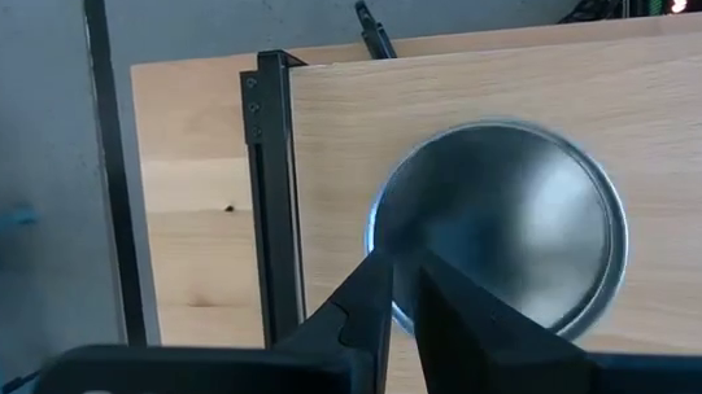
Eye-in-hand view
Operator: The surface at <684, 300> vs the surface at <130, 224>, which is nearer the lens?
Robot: The surface at <684, 300>
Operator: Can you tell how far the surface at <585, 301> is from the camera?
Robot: Approx. 19.8 cm
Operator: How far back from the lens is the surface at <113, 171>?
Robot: Approx. 133.0 cm
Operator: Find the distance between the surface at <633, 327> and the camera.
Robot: Approx. 20.0 cm
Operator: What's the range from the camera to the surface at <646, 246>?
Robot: Approx. 19.4 cm
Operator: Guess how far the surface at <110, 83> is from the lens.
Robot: Approx. 129.5 cm
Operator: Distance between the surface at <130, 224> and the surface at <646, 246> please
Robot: Approx. 142.1 cm
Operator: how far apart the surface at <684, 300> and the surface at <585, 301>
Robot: Approx. 4.6 cm
